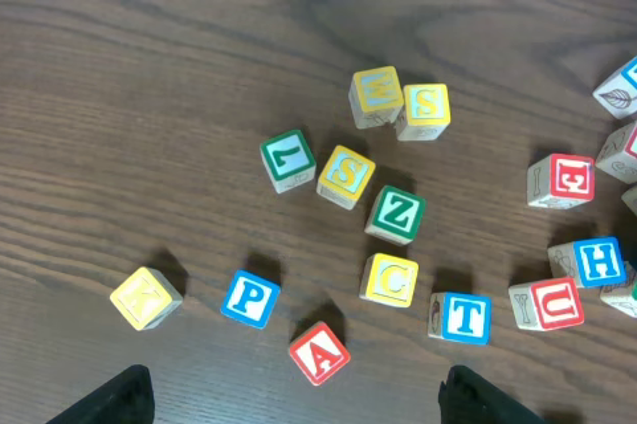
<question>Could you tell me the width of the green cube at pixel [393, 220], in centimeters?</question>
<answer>3.1cm.</answer>
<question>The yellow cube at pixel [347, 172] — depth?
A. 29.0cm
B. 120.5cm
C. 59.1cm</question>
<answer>A</answer>
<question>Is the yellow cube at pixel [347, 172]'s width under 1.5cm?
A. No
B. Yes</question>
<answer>A</answer>
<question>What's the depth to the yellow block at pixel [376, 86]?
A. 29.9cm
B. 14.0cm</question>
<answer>A</answer>
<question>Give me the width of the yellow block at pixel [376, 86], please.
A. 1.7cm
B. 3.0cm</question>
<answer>B</answer>
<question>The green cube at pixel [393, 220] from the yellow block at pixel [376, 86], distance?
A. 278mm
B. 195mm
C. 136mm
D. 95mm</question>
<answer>D</answer>
